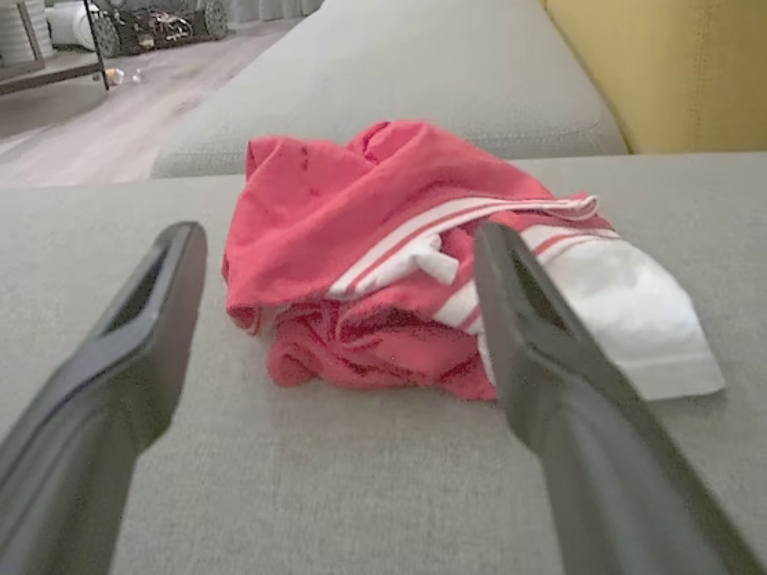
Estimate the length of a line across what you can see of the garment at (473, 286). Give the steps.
Real size ~ 12.5 cm
Opposite edges: (473, 146), (473, 399)
Size in pixels = 399 - 146 = 253 px
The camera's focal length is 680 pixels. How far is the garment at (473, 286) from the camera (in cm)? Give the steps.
Distance = focal length * real size / size in pixels = 680 * 12.5 / 253 = 33.6 cm
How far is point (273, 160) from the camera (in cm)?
33.6
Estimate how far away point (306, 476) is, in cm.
27.2
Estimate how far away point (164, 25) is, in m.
3.449
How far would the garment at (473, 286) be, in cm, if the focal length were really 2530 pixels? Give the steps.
Distance = focal length * real size / size in pixels = 2530 * 12.5 / 253 = 125.0 cm
